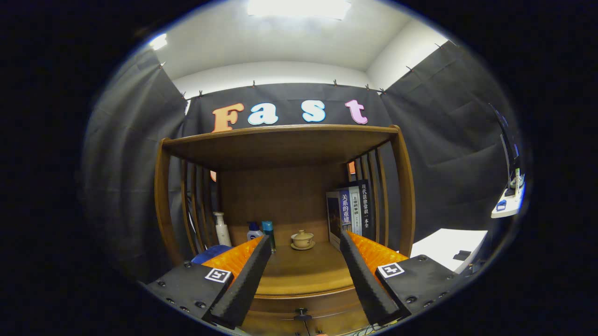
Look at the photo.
[INFO] the surface at (222, 70)/the surface at (274, 162) farther from lens: the surface at (222, 70)
[INFO] depth to the surface at (319, 258): 46.9 cm
[INFO] distance from the surface at (309, 136) to the surface at (274, 162): 25.8 cm
